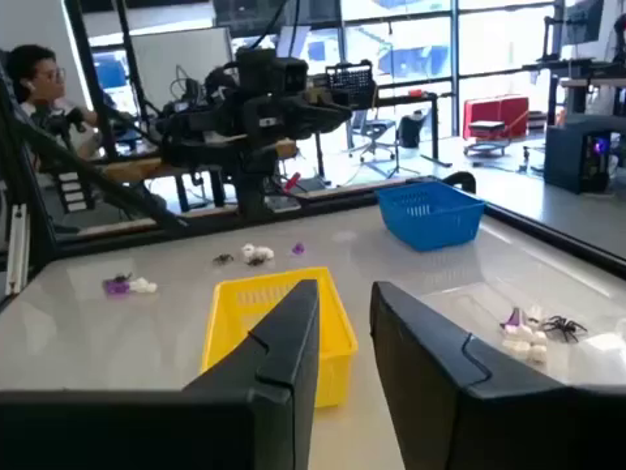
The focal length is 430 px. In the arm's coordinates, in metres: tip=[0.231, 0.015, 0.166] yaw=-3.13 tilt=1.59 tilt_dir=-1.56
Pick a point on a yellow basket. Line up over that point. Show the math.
Yellow basket: at (245, 298)
Where the gripper would land: below the image
Error right in the image ≈ -0.095 m
Error up in the image ≈ 0.280 m
Image right, in the arm's axes = (cos(yaw), sin(yaw)) = (cos(-3.13), sin(-3.13)) = (-1.000, -0.012)
Image up, in the arm's axes = (-sin(yaw), cos(yaw)) = (0.012, -1.000)
Move = error right · image right + error up · image up = -0.095 · (-1.000, -0.012) + 0.280 · (0.012, -1.000) = (0.098, -0.279) m
Goal = tip + move = (0.231, 0.015) + (0.098, -0.279) = (0.329, -0.264) m
Length of the move = √(0.098² + (-0.279)²) = 0.296 m
Lined up before the move (within 0.02 m)? 0.296 ≥ 0.02, so no
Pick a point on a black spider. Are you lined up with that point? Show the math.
Black spider: at (558, 324)
Where the gripper would land: below the image
Error right in the image ≈ 0.193 m
Error up in the image ≈ 0.236 m
Image right, in the arm's axes = (cos(yaw), sin(yaw)) = (cos(-3.13), sin(-3.13)) = (-1.000, -0.012)
Image up, in the arm's axes = (-sin(yaw), cos(yaw)) = (0.012, -1.000)
Move = error right · image right + error up · image up = 0.193 · (-1.000, -0.012) + 0.236 · (0.012, -1.000) = (-0.190, -0.238) m
Goal = tip + move = (0.231, 0.015) + (-0.190, -0.238) = (0.041, -0.223) m
Length of the move = √((-0.190)² + (-0.238)²) = 0.305 m
Lined up (within 0.02 m)? 0.305 ≥ 0.02, so no
